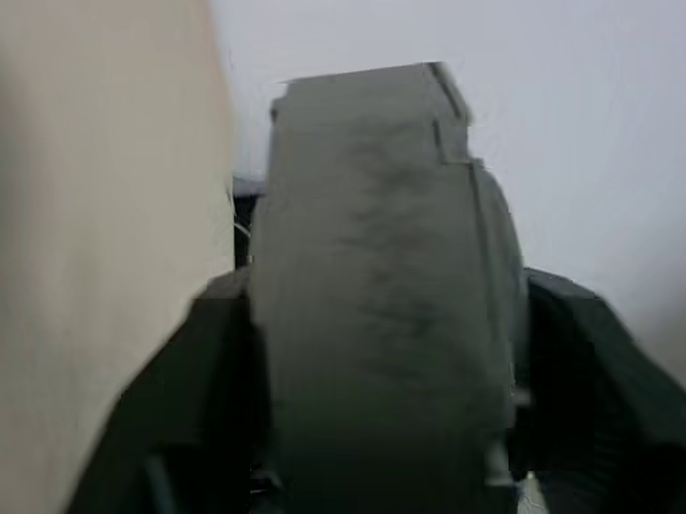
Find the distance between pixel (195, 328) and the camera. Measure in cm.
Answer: It's about 7.2 cm away.
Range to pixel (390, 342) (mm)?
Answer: That's 67 mm.
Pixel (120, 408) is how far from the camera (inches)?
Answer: It's roughly 2.5 in from the lens.
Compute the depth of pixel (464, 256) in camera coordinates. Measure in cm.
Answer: The depth is 6.9 cm.
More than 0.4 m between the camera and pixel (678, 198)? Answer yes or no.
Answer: Yes
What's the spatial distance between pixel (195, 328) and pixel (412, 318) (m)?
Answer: Around 0.029 m, point to point.
